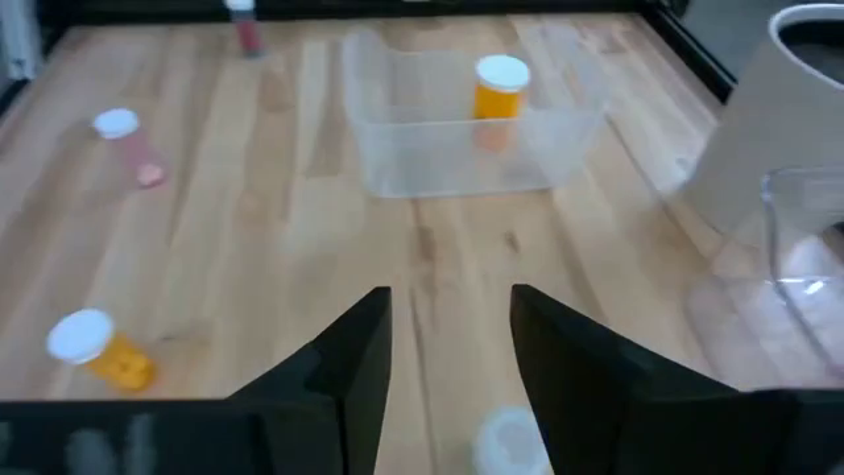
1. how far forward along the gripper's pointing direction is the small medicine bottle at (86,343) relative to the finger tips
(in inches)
3.2 inches
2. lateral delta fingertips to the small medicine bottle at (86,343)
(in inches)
6.9 inches left
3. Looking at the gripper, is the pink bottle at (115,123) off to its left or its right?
left
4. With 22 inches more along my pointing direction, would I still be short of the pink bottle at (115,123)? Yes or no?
no
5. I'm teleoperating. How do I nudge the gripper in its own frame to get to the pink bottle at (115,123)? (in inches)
9.3 inches left, 1.0 inches up, 8.9 inches forward
